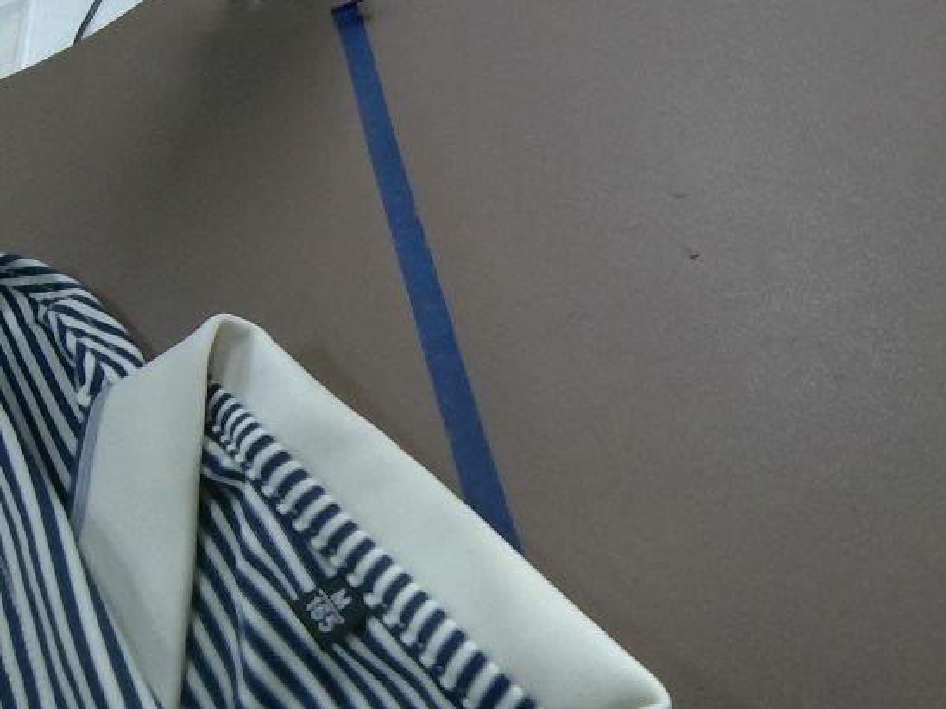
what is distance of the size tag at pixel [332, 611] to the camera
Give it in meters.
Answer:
0.178 meters
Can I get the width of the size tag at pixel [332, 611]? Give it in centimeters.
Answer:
1.3 centimeters
